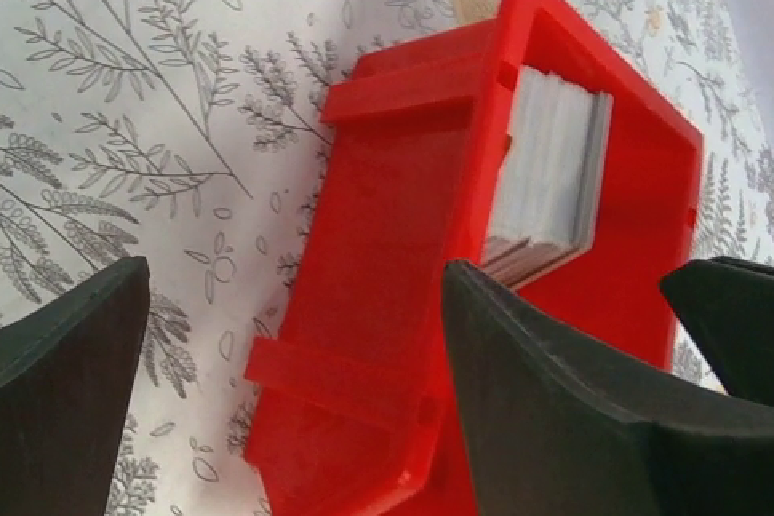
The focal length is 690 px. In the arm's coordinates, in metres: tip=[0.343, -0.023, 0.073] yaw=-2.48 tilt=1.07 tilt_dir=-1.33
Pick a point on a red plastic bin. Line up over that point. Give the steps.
Red plastic bin: pixel (355, 452)
Going straight down, the gripper lands at: (157, 261)
Error right in the image: about 0.030 m
Error up in the image: about -0.048 m
Image right, in the arm's axes = (cos(yaw), sin(yaw)) = (cos(-2.48), sin(-2.48)) = (-0.789, -0.614)
Image up, in the arm's axes = (-sin(yaw), cos(yaw)) = (0.614, -0.789)
Move = error right * image right + error up * image up = 0.030 * (-0.789, -0.614) + (-0.048) * (0.614, -0.789) = (-0.053, 0.019) m
New position = tip + move = (0.343, -0.023) + (-0.053, 0.019) = (0.290, -0.004) m
Length of the move = sqrt((-0.053)^2 + 0.019^2) = 0.056 m
Lined up before moving (within 0.02 m)? 0.056 >= 0.02, so no
